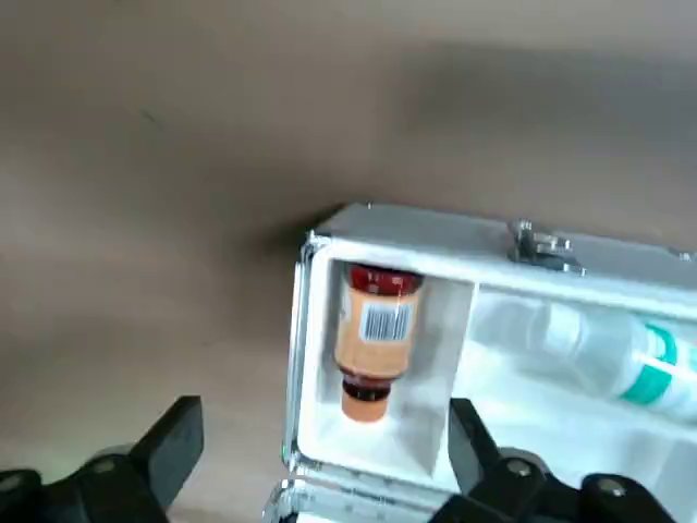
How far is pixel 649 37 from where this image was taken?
0.26 m

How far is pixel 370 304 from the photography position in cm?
22.3

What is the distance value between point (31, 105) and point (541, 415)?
18.44 inches

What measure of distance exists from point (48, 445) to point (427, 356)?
1.586 ft

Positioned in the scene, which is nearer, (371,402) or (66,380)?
(371,402)

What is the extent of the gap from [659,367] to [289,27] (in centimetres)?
31.0

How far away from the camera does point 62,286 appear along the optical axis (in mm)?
412

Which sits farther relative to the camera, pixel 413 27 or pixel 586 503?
pixel 413 27

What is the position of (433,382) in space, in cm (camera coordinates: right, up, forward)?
(5.1, -7.1, 26.0)

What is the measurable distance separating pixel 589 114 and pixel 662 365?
0.561ft

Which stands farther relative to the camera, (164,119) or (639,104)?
(164,119)

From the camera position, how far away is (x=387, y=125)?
1.015ft

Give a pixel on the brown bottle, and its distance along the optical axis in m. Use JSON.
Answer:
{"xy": [370, 357], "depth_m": 0.232}

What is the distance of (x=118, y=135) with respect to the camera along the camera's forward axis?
352 millimetres

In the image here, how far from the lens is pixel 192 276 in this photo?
14.93 inches

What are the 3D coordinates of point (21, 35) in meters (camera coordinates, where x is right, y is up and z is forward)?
(-0.268, 0.189, 0.343)

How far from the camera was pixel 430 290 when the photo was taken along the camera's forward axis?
244mm

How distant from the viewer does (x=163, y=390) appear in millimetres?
427
